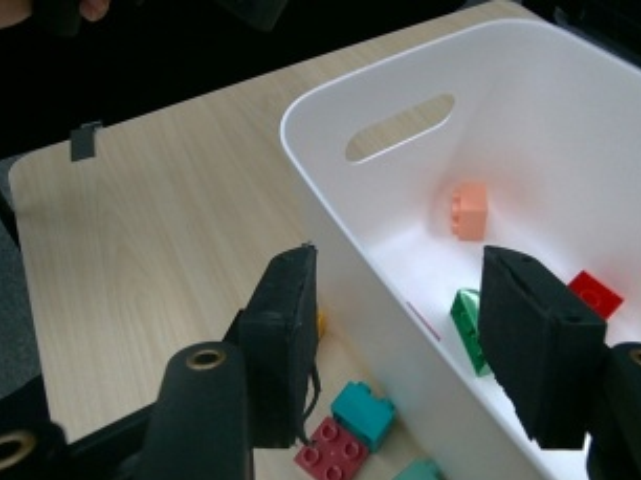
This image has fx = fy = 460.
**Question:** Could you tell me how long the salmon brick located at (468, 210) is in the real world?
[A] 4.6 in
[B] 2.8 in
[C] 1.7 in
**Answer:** C

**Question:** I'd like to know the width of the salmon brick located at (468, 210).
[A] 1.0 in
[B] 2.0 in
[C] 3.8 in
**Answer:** A

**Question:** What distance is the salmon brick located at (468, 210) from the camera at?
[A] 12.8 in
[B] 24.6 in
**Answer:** A

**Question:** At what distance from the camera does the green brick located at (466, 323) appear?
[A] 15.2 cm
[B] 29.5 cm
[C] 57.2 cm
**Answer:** B

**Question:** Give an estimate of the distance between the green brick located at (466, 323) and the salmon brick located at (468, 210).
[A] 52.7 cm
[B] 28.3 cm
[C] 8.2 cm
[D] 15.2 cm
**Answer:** C

